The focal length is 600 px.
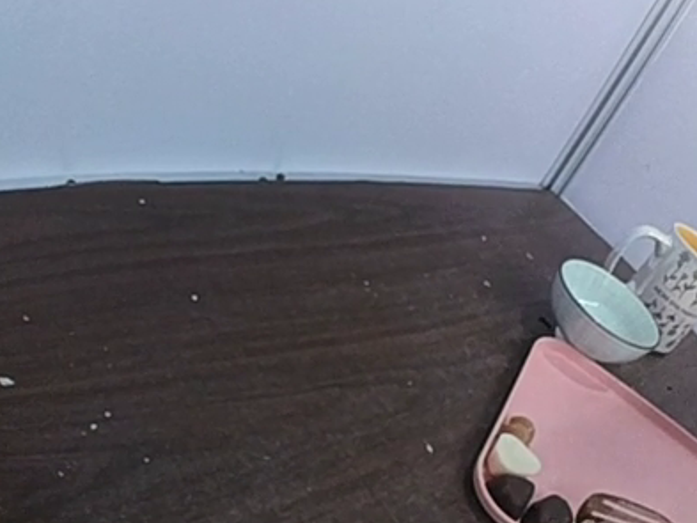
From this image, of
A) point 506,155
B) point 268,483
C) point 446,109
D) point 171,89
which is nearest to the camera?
point 268,483

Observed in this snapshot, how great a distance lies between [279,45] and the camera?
1.589 feet

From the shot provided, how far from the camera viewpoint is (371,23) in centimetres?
52.0

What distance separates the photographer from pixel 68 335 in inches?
12.47

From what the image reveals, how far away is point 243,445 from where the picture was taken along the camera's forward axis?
1.007ft

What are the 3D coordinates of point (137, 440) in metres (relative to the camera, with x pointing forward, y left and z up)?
(0.283, 0.109, -0.089)

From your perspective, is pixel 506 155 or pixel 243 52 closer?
pixel 243 52

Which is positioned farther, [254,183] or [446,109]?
[446,109]

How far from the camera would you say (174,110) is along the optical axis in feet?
1.547

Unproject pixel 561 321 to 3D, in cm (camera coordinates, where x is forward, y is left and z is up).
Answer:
(48.7, -18.2, -4.9)

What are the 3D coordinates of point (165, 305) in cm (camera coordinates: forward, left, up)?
(36.7, 11.6, -2.6)

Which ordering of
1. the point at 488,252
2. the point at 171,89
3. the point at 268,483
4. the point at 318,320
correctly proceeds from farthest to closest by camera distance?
the point at 488,252 → the point at 171,89 → the point at 318,320 → the point at 268,483

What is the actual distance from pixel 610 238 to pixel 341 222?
0.498m

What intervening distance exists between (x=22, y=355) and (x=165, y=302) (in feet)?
0.333

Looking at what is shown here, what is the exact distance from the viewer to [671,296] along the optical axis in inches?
21.36

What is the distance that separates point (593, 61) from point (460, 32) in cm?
27.0

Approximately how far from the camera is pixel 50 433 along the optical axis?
0.868 ft

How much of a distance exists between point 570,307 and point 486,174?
35.5 centimetres

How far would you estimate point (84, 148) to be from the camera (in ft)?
1.452

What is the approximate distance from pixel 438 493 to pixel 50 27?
400mm

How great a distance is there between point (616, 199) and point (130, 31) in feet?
2.298

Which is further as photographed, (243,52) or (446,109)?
(446,109)

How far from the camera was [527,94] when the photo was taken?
28.19 inches
